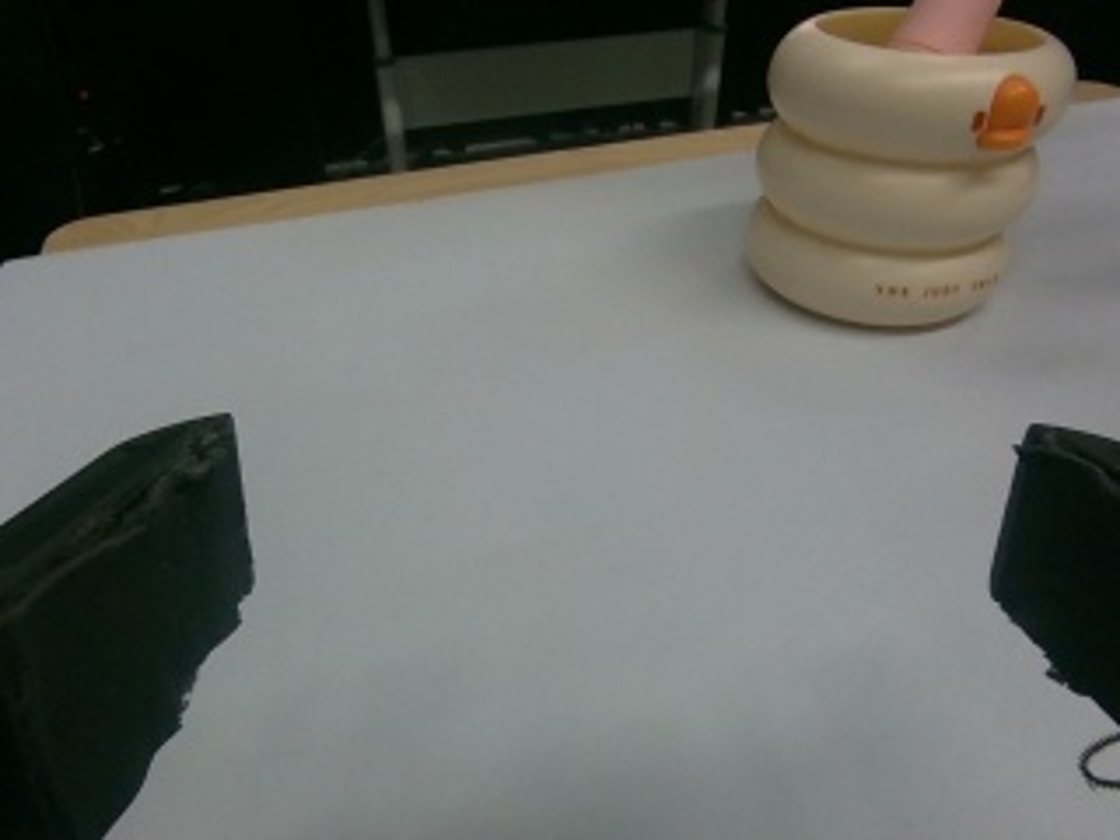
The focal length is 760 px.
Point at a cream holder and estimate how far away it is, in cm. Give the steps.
Pixel: (897, 162)
Endpoints: (762, 144), (1035, 188)
Size in pixels = √((1035 - 762)² + (188 - 144)²) = 277 px
Real size ≈ 9.7 cm
Distance from the camera = focal length × real size / size in pixels = 760 × 9.7 / 277 = 26.6 cm
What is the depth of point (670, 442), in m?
0.243
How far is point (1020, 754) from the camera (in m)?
0.162
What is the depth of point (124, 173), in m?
1.614
